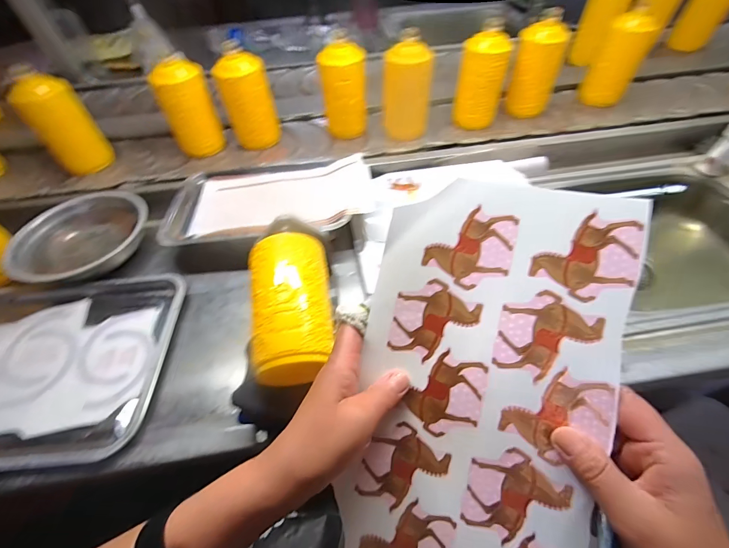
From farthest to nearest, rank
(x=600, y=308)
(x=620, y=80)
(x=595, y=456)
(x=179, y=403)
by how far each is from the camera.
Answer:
(x=620, y=80), (x=179, y=403), (x=600, y=308), (x=595, y=456)

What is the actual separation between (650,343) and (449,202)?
39.1 centimetres

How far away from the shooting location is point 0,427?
42.6 centimetres

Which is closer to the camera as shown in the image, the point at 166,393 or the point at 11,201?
the point at 166,393

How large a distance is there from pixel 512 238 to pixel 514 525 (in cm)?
20.2

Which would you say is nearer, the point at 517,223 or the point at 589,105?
the point at 517,223

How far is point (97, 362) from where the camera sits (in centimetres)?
47.0

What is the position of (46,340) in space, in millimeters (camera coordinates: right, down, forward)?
(-467, 97, 503)

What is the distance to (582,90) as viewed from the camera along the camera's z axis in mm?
811

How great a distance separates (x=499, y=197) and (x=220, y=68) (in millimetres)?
625

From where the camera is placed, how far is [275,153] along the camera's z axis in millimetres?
750

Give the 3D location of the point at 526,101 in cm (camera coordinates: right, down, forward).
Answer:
(36.1, -38.3, 76.3)

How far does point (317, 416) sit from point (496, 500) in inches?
5.58

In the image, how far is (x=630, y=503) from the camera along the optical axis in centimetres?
19.9

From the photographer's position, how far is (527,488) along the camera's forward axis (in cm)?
23.7

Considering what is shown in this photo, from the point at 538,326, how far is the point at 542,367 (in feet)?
0.10

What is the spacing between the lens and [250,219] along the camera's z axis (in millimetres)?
610

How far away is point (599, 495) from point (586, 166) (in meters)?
0.71

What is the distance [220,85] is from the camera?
26.17 inches

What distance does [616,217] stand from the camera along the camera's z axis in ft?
0.79

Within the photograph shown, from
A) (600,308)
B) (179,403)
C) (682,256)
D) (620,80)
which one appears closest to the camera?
(600,308)

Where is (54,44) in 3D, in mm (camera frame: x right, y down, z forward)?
(-911, -673, 1005)

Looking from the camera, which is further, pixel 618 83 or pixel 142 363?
pixel 618 83
